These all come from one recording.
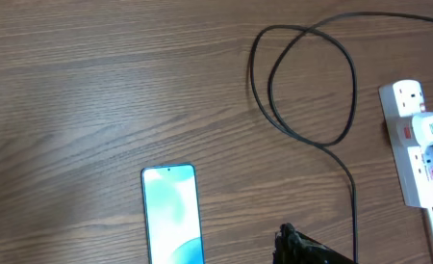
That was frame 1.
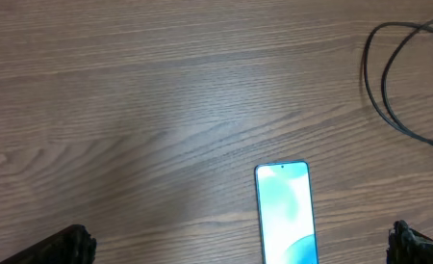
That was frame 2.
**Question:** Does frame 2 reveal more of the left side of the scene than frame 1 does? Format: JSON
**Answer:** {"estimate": "yes"}

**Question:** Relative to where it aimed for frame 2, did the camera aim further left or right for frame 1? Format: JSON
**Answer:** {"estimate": "right"}

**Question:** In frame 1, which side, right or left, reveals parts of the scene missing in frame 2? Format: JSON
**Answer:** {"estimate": "right"}

